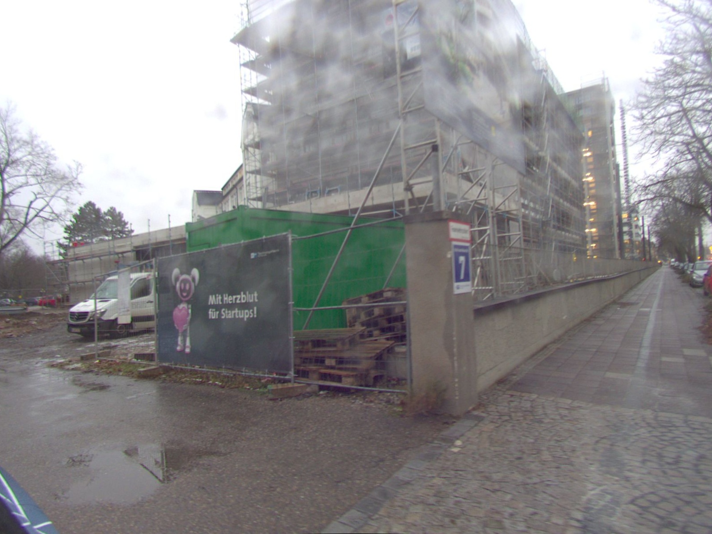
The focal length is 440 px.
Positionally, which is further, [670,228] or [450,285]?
[670,228]

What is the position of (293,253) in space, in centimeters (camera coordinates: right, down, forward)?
(-80, -17, 570)

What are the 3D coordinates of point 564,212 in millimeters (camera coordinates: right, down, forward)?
(23868, -6149, 50816)

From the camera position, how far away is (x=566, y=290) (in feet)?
29.6

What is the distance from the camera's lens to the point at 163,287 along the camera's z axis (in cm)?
754

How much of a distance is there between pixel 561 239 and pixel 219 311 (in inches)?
2231

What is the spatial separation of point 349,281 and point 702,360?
20.2 feet

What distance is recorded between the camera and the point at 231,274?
6.43 m

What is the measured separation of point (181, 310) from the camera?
7212mm

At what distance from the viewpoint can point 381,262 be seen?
10.3 meters

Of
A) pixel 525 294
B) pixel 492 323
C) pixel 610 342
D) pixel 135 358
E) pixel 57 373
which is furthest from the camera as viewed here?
pixel 135 358

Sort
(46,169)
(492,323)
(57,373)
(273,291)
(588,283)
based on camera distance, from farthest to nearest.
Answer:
(46,169) > (588,283) > (57,373) > (273,291) > (492,323)

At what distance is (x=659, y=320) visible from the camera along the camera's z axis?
11.4 meters

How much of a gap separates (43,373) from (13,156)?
2348cm

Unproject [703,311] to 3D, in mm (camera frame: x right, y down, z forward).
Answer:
(10100, 1270, 12869)

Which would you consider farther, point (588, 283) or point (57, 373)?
point (588, 283)

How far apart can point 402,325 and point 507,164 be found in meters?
4.59

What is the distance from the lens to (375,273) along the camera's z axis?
10.2m

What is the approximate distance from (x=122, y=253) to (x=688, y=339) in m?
38.6

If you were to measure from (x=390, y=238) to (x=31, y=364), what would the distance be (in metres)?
9.16

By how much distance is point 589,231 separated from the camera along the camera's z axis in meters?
66.4

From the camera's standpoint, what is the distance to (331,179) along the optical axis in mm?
29058

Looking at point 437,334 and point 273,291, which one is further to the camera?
point 437,334
